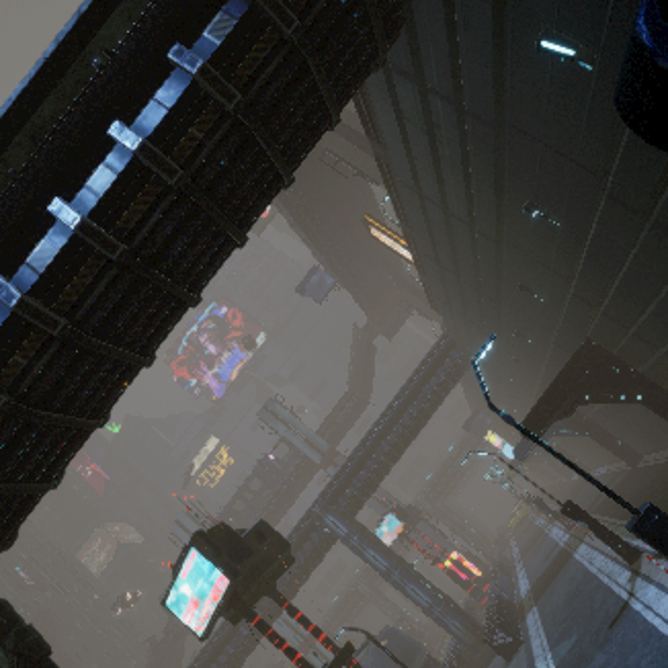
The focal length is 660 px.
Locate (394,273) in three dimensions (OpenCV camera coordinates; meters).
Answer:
(5.28, -4.95, 56.16)

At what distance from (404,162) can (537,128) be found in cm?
617

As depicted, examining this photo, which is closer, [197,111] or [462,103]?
[197,111]

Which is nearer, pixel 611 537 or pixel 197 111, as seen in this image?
pixel 197 111

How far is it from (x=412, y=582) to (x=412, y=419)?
360 inches

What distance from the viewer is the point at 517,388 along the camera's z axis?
39019 mm

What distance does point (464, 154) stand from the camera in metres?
14.9

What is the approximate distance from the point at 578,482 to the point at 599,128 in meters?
43.5

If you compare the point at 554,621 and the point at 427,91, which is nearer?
the point at 427,91

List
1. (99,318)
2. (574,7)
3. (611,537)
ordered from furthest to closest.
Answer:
1. (611,537)
2. (99,318)
3. (574,7)

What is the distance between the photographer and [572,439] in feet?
132

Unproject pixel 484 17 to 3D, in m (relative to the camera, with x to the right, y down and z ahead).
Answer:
(2.27, -4.66, 10.00)

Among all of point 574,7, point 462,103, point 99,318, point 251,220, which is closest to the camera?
point 574,7

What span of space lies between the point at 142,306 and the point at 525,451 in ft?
80.6

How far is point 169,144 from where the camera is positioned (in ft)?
31.3

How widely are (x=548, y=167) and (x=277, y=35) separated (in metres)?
6.10

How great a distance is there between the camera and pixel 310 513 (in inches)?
1473

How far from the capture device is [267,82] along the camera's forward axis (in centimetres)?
990

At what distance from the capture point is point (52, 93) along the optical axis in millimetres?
9470

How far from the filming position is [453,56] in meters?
11.7

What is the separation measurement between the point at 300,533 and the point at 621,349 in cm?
2391

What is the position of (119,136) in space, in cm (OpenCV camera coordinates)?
(-288, -264, 931)

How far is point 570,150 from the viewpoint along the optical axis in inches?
468
